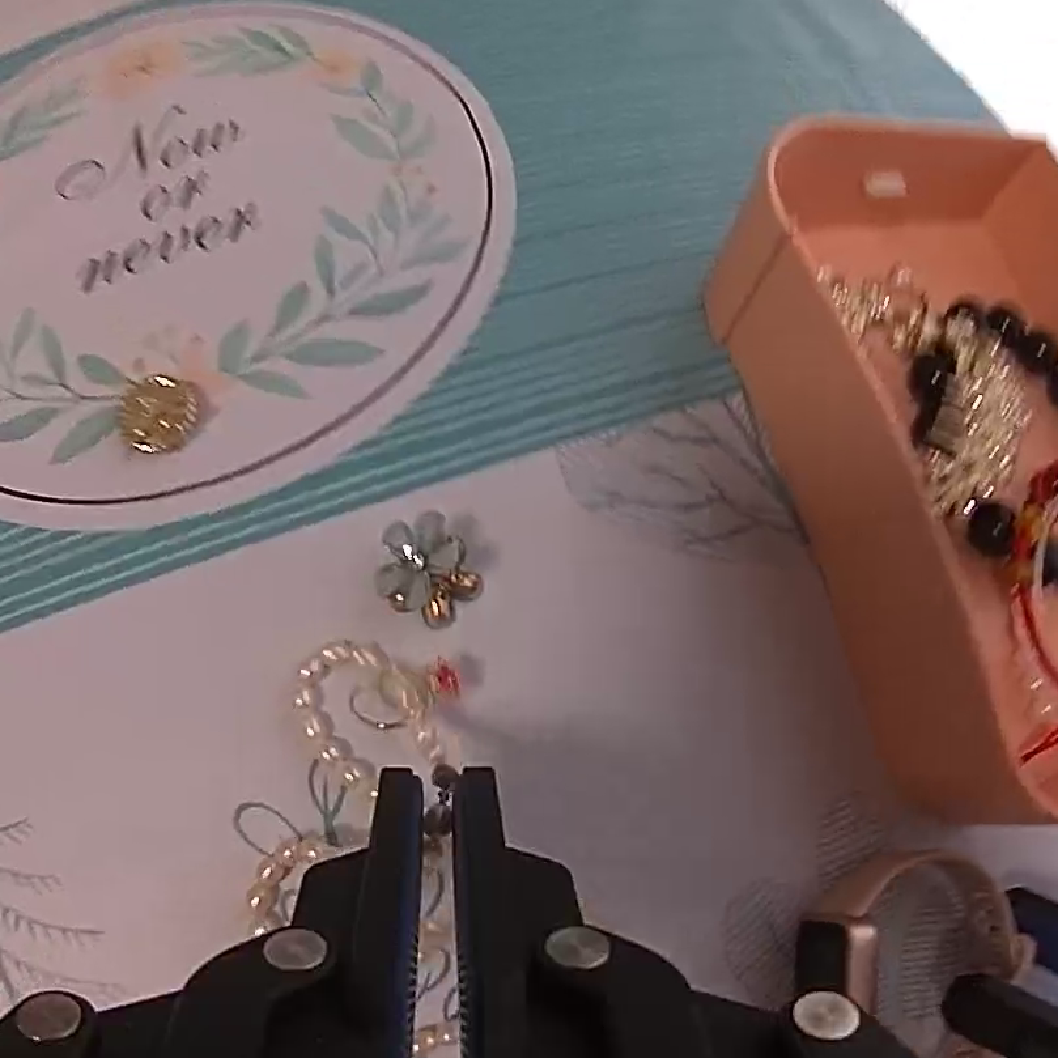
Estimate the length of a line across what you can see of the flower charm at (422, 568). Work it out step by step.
True size ~ 2.3 cm
Endpoints: (388, 526), (453, 606)
Size in the image = sqrt((453 - 388)**2 + (606 - 526)**2) = 103 px
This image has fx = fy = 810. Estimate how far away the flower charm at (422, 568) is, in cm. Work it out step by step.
Depth = focal length * true size / size in the image = 810 * 2.3 / 103 = 18.1 cm
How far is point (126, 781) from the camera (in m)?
0.157
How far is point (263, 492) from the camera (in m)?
0.176
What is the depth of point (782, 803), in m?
0.160
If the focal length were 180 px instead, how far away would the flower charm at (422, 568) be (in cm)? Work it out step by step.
Depth = focal length * true size / size in the image = 180 * 2.3 / 103 = 4.0 cm
